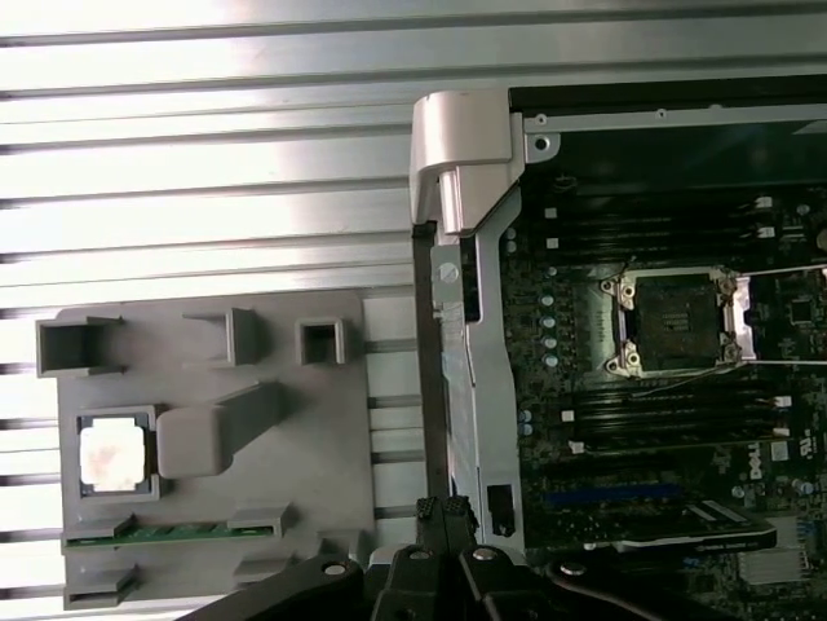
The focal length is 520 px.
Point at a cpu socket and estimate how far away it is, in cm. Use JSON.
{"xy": [679, 317], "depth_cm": 35.3}
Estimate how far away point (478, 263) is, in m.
0.22
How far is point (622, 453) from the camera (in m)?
0.35
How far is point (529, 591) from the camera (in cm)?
9.5
